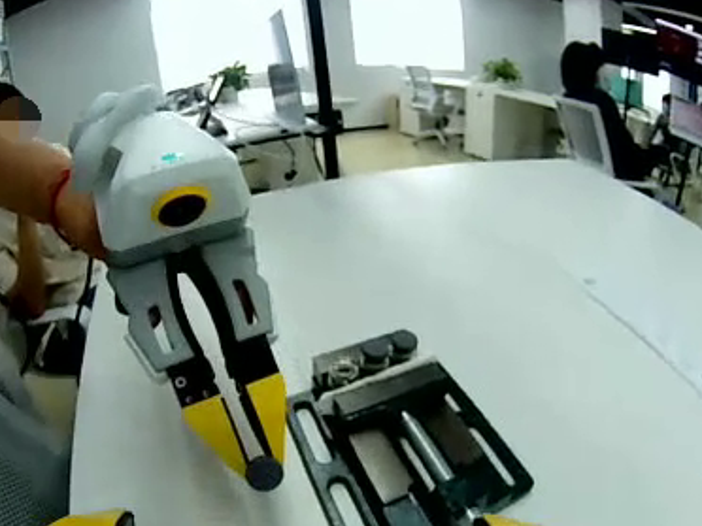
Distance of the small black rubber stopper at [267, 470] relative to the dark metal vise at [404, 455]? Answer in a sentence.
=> The segment joining the dark metal vise at [404, 455] and the small black rubber stopper at [267, 470] has a length of 0.096 metres.
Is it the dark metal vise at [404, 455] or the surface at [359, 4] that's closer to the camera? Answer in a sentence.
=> Out of the dark metal vise at [404, 455] and the surface at [359, 4], closest to the camera is the dark metal vise at [404, 455].
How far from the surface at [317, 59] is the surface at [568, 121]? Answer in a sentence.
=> The estimated distance from the surface at [317, 59] to the surface at [568, 121] is 1.405 metres.
